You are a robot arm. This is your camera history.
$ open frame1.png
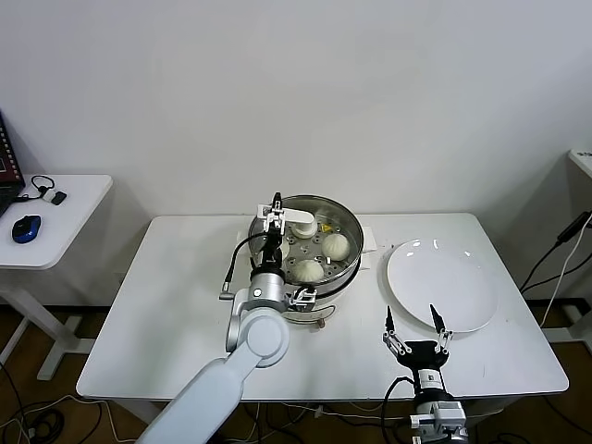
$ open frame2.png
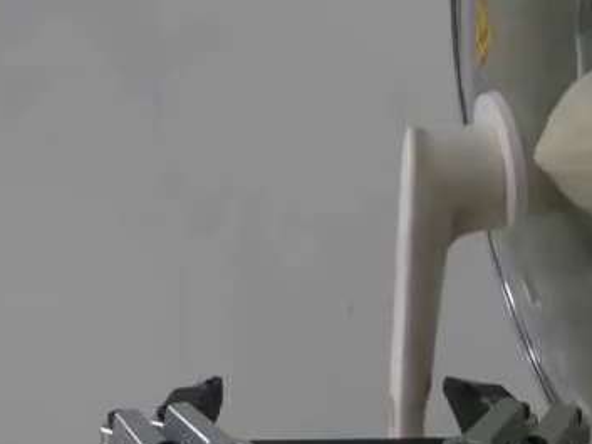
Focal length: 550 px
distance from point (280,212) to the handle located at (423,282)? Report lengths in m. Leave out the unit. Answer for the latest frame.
0.312
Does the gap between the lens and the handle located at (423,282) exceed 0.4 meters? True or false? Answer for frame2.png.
false
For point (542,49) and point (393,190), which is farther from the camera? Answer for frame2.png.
point (393,190)
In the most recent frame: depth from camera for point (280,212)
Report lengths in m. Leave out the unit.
0.507
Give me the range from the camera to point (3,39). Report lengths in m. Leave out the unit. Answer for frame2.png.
0.534
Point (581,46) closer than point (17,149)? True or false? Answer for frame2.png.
true
